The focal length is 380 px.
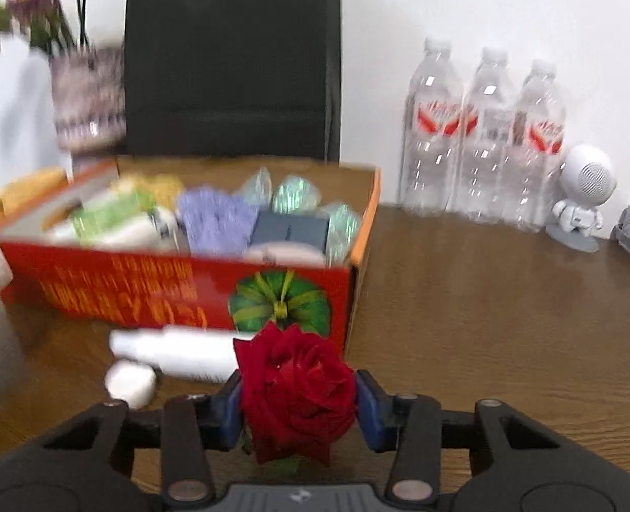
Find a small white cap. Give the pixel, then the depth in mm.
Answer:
(130,382), 183 mm

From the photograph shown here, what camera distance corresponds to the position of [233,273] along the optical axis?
196mm

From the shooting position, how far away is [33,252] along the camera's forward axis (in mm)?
221

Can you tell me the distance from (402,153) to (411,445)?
1.518 feet

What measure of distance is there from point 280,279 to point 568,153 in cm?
41.8

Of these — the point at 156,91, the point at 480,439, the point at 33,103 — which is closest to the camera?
the point at 480,439

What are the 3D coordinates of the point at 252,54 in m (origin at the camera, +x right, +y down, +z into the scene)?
(-0.062, -0.210, 0.352)

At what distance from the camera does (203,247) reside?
0.945 feet

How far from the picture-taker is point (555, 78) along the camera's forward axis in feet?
1.272

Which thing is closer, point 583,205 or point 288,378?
point 288,378

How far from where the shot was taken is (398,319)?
0.876 ft

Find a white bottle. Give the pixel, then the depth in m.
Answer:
(178, 354), 0.195 m

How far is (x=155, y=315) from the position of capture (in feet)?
0.738

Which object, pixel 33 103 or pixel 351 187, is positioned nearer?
pixel 351 187

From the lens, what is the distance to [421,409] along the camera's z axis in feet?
0.284

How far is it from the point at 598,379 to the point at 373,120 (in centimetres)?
39.4

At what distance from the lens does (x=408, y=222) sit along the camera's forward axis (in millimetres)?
442

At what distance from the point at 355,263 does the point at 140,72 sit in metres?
0.371

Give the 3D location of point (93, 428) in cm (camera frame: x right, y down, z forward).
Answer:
(-5.2, 4.0, 7.2)
